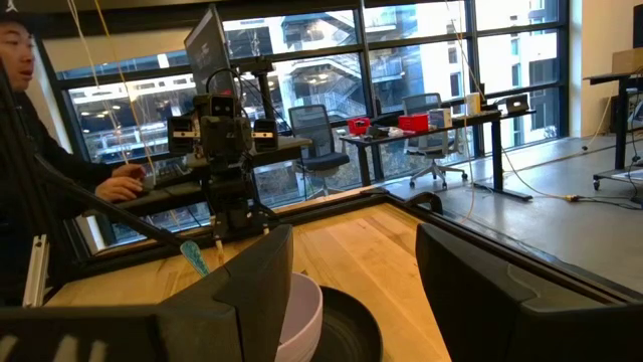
Input: What is the depth gap between the gripper fingertips and the bowl at column 302, row 346, along the approach direction only? Report lengths in inches. No need to be exact. Leave out the unit.
Output: 5
Input: Please give the horizontal and the vertical move that line up the jaws with the bowl at column 302, row 346. Report lengths in inches. No need to be exact. Leave out the unit. Positive means left and down.
Output: [1, 7]
